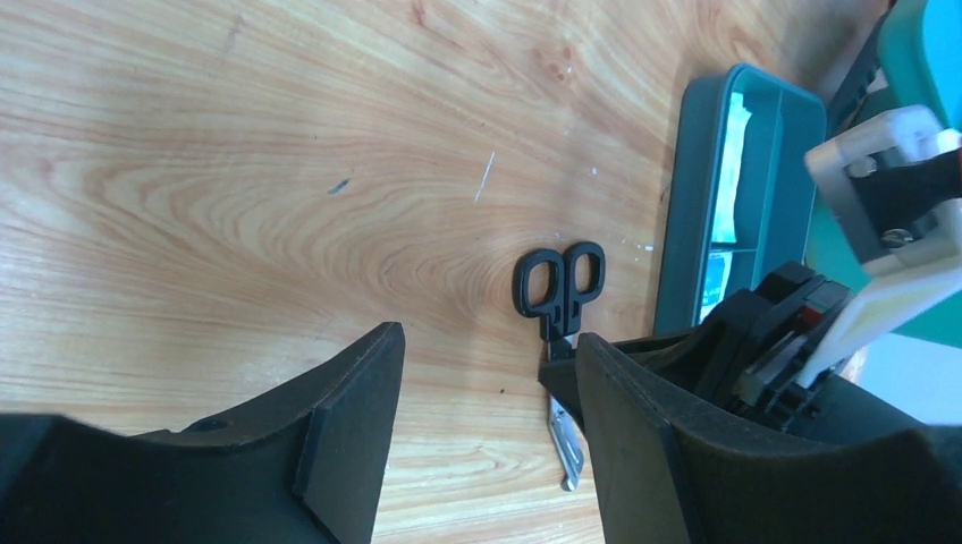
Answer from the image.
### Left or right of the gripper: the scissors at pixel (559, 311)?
right

